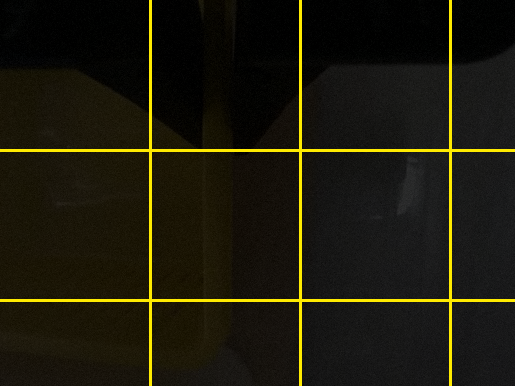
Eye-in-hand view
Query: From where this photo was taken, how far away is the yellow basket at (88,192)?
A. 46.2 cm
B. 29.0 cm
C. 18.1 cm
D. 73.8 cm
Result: C
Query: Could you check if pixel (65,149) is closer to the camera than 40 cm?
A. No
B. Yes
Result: B
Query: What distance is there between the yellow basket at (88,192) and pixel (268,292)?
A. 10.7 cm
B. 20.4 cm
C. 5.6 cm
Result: A
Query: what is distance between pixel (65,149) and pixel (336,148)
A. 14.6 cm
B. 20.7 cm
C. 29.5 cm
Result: A
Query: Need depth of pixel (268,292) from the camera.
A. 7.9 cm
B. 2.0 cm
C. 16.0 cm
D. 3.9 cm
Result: C
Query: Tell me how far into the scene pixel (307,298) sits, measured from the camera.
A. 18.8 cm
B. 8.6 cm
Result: A
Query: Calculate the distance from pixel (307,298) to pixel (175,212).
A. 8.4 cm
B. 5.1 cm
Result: A
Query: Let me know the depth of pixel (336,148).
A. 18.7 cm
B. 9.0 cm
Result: A
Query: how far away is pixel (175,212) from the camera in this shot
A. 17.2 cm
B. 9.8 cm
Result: A
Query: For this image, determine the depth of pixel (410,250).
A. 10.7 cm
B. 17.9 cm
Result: B
